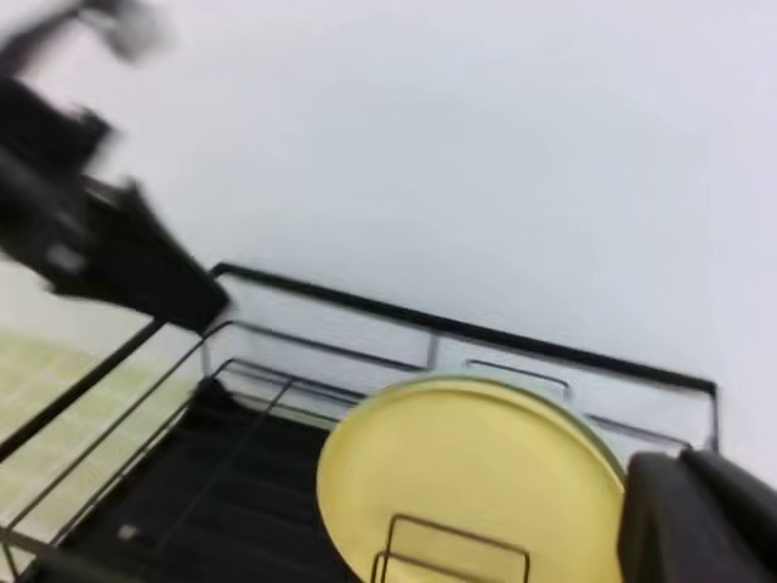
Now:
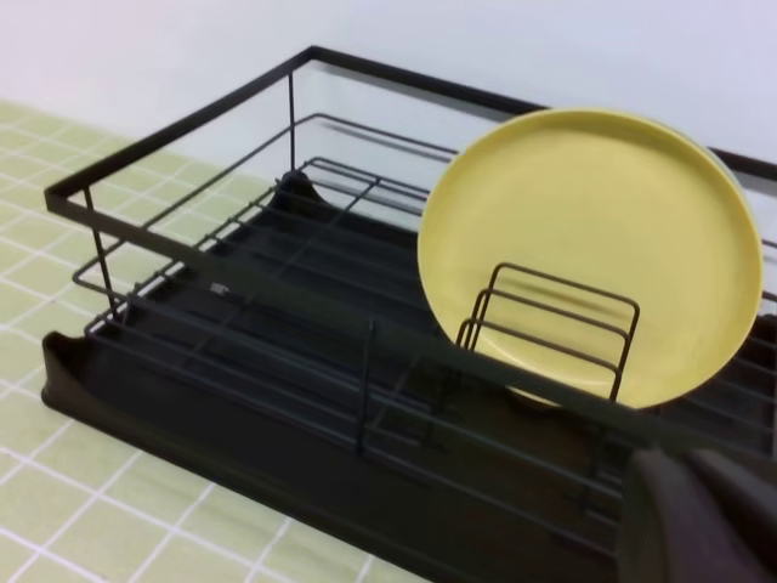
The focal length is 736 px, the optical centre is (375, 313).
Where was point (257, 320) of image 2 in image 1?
[169, 565]
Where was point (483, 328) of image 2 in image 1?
[393, 562]
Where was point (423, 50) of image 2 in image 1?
[324, 269]
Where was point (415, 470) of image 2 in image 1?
out of view
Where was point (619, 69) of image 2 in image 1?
[504, 288]
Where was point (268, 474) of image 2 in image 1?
out of view
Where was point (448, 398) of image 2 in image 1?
out of view
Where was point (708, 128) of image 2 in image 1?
[591, 337]
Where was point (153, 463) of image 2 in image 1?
out of view
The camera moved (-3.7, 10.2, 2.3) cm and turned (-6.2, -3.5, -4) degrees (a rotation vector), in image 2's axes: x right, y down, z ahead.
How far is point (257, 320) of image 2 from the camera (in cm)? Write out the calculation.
Same point in image 1: (169, 565)
Lens distortion: small
Corrected for the turn = (169, 565) rotated by (6.2, 3.5, 4) degrees = (208, 463)
Disparity in y = 463 - 320 = 143 px
Pixels from centre = 463 - 313 = 150 px
Depth = (focal length * move down - pixels from centre * move ahead) / disparity = (736 * 10.2 - 150 * 2.3) / 143 = (7507.2 - 345) / 143 = 7162.2 / 143 = 50.1 cm
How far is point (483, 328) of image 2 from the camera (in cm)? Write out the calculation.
Same point in image 1: (393, 562)
Lens distortion: small
Corrected for the turn = (393, 562) rotated by (6.2, 3.5, 4) degrees = (423, 479)
Disparity in y = 479 - 328 = 151 px
Pixels from centre = 479 - 313 = 166 px
Depth = (focal length * move down - pixels from centre * move ahead) / disparity = (736 * 10.2 - 166 * 2.3) / 151 = (7507.2 - 381.8) / 151 = 7125.4 / 151 = 47.2 cm
